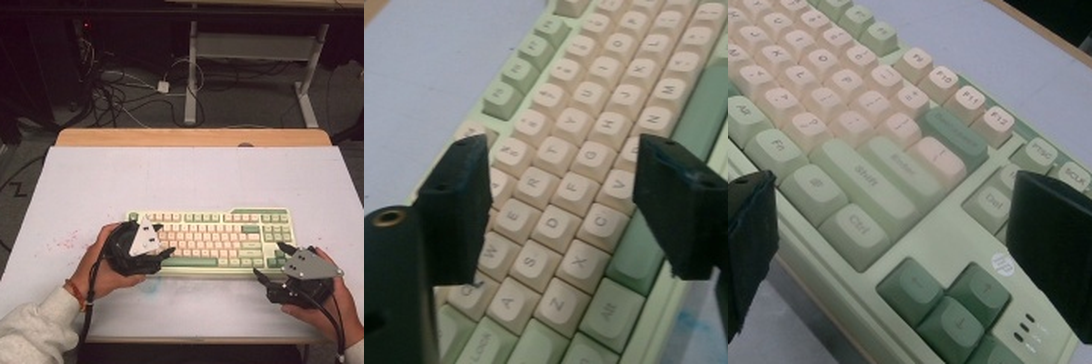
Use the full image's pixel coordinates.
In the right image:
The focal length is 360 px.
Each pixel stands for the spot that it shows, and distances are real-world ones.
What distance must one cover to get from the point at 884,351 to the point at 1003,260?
0.062m

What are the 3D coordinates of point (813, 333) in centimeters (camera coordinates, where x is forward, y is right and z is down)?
(12.9, -3.6, 5.6)

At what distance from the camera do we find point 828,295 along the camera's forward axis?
0.124m

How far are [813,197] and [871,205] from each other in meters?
0.023

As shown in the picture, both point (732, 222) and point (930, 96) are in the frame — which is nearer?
point (732, 222)

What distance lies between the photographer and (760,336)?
4.76 inches

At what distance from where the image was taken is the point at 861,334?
0.122 metres

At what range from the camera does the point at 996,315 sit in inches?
5.34

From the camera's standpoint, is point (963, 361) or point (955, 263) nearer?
point (963, 361)

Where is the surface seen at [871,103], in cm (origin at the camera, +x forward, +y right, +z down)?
(17.6, -1.9, -3.9)

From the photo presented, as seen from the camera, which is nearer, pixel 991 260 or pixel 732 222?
pixel 732 222

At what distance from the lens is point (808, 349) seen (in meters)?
0.125

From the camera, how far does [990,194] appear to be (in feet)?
0.541

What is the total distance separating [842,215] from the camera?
0.132 metres

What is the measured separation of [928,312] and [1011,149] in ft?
0.343

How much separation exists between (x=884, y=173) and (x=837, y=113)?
1.51 inches

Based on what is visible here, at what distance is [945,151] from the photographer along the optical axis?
171mm
